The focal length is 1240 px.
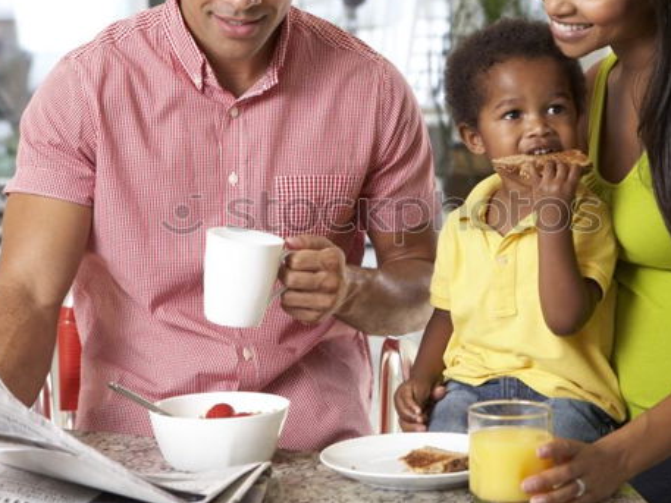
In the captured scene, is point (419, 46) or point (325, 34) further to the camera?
point (419, 46)

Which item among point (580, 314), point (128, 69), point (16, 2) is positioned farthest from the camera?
point (16, 2)

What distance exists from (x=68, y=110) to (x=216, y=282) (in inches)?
22.7

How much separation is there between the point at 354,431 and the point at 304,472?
0.66m

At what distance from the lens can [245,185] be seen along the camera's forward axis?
6.52 feet

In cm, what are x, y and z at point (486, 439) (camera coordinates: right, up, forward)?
(15, -19, 123)

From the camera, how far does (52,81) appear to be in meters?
1.99

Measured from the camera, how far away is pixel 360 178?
2.06 m

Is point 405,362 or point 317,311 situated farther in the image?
point 405,362

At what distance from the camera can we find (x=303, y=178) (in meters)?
2.01

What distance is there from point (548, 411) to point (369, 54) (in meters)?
1.03

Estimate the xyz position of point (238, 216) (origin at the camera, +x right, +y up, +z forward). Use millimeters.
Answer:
(-154, 56, 1984)

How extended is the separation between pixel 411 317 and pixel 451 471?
74 centimetres

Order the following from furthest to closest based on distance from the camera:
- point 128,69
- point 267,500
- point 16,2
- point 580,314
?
point 16,2 > point 128,69 > point 580,314 > point 267,500

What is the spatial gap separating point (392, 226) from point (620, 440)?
33.4 inches

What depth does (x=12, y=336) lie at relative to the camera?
1787mm

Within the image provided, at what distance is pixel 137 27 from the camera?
6.70 feet

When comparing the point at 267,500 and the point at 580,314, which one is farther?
the point at 580,314

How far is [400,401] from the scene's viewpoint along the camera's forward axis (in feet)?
6.15

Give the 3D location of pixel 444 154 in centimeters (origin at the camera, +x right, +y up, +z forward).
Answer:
(77, 69, 881)

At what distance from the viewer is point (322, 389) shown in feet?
6.68

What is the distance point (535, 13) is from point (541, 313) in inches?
287

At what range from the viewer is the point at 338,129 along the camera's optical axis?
205cm
